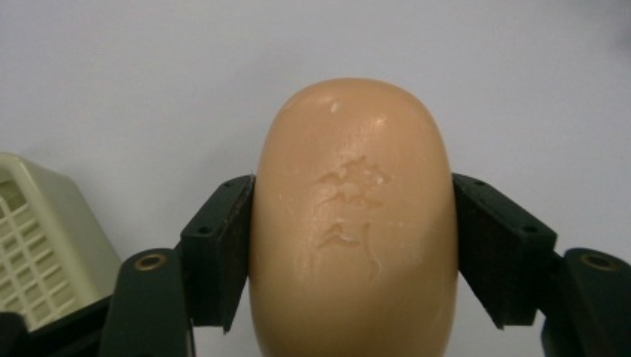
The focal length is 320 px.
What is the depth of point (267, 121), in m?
0.195
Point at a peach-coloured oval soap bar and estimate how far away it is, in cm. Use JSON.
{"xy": [353, 243], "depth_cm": 7.3}
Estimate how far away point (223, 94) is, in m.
0.204
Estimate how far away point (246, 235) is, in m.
0.083
